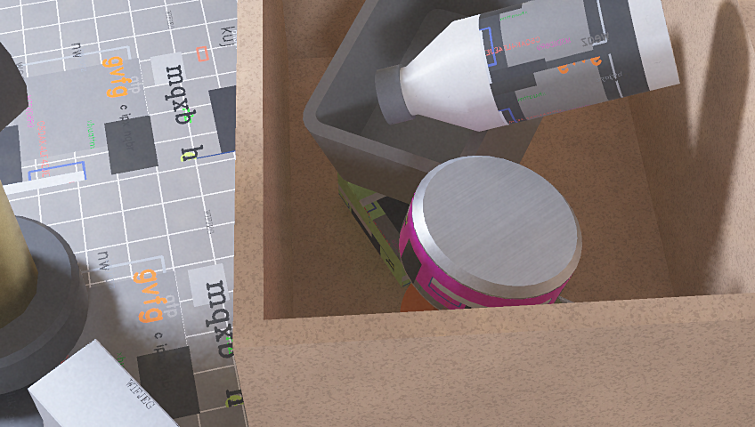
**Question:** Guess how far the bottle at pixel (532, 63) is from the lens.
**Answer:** About 24in.

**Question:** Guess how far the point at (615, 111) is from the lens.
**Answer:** About 34in.

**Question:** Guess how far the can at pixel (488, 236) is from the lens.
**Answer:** About 23in.

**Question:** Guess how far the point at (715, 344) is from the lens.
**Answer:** About 21in.

